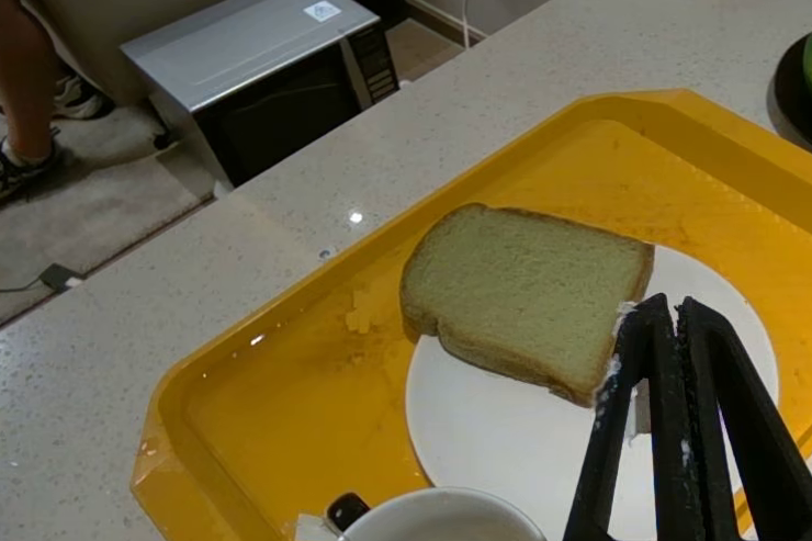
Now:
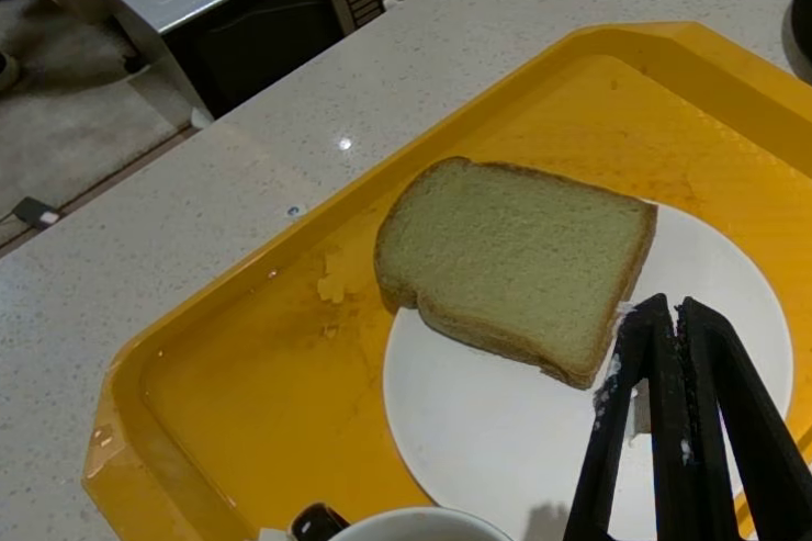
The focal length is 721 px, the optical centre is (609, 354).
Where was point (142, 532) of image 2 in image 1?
[183, 531]
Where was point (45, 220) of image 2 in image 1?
[69, 284]
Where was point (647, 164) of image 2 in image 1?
[646, 212]
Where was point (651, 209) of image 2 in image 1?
[649, 248]
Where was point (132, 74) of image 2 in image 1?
[160, 150]
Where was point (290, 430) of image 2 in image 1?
[318, 445]
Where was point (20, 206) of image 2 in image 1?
[46, 273]
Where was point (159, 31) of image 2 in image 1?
[190, 109]
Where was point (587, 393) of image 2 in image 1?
[590, 402]
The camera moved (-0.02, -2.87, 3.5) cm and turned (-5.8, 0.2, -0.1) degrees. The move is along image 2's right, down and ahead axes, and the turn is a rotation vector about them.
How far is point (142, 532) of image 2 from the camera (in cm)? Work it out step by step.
Match in image 1: (183, 531)
Lens distortion: small
With the camera's turn undone = (183, 531) rotated by (5.8, -0.2, 0.1) degrees = (188, 455)
Shift in y = 455 - 532 = -77 px
Pixels from centre = 455 - 354 = 101 px
Depth = (focal length * move down - pixels from centre * move ahead) / shift = (721 * (-2.87) - 101 * 3.5) / (-77) = (-2069.27 - 353.5) / (-77) = -2422.77 / (-77) = 31.5 cm
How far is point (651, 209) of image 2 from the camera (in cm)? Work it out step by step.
Match in image 1: (649, 248)
Lens distortion: small
With the camera's turn undone = (649, 248) rotated by (5.8, -0.2, 0.1) degrees = (648, 172)
Shift in y = 172 - 209 = -37 px
Pixels from centre = 172 - 354 = -182 px
Depth = (focal length * move down - pixels from centre * move ahead) / shift = (721 * (-2.87) - (-182) * 3.5) / (-37) = (-2069.27 - (-637)) / (-37) = -1432.27 / (-37) = 38.7 cm
